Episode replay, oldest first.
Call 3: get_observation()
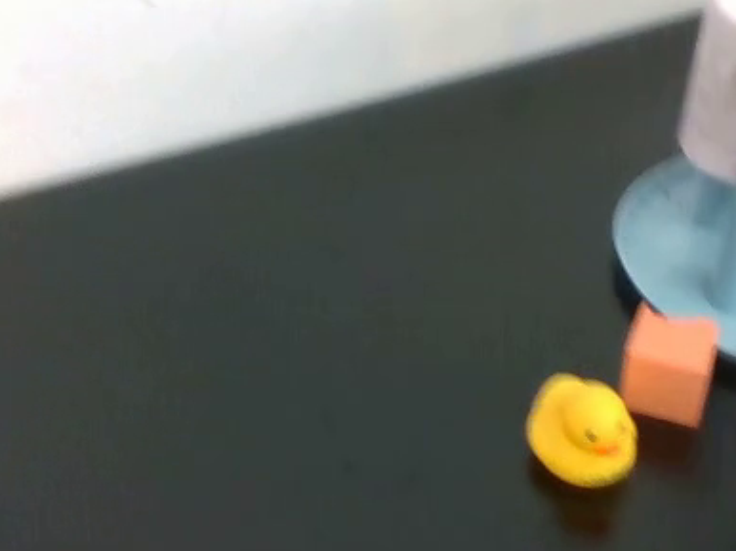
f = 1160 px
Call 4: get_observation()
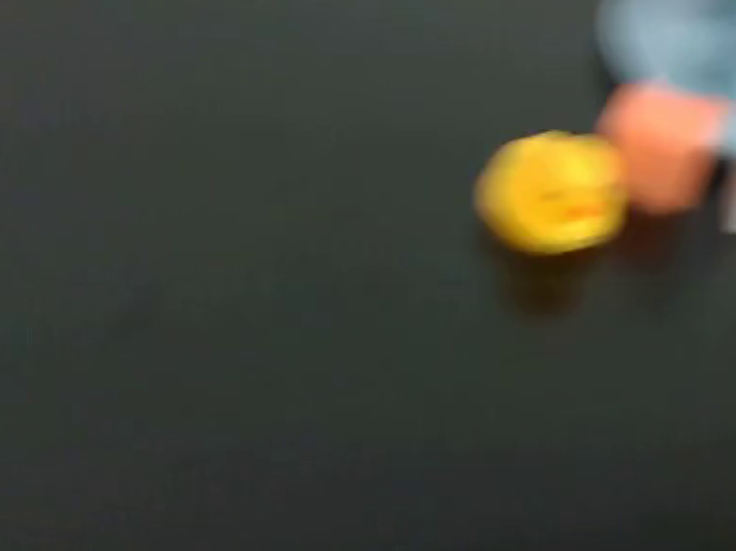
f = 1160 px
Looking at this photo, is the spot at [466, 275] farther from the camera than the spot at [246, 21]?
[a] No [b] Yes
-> a
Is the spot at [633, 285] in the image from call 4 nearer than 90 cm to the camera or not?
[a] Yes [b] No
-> a
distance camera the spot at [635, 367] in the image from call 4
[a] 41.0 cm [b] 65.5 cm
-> a
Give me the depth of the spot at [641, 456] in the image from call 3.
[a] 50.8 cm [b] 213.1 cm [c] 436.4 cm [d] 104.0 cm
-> a
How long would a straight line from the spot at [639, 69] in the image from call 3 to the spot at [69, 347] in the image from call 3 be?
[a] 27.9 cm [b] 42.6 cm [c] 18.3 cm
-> b
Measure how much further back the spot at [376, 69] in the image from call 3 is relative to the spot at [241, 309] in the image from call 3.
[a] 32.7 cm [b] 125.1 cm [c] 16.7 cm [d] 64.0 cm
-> c
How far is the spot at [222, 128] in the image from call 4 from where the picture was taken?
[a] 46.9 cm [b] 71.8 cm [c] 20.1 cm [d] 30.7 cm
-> a
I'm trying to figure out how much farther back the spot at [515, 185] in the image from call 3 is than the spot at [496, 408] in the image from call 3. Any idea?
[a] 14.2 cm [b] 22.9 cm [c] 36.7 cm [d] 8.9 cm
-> a
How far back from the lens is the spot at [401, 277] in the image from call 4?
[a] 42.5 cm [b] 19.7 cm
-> a
